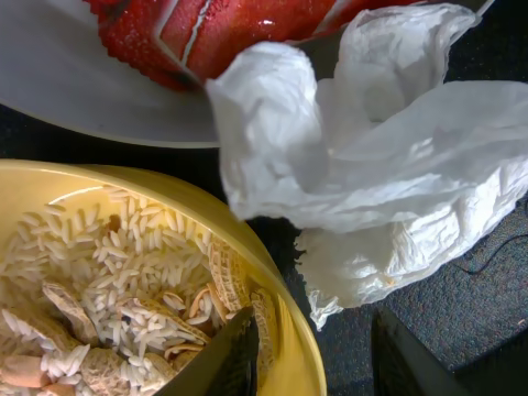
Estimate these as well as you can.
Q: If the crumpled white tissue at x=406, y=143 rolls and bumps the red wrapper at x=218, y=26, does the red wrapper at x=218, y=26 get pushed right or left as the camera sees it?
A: left
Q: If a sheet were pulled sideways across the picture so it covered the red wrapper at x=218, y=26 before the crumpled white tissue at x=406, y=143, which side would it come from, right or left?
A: left
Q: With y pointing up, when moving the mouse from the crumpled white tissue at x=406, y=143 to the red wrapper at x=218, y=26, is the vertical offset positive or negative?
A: positive
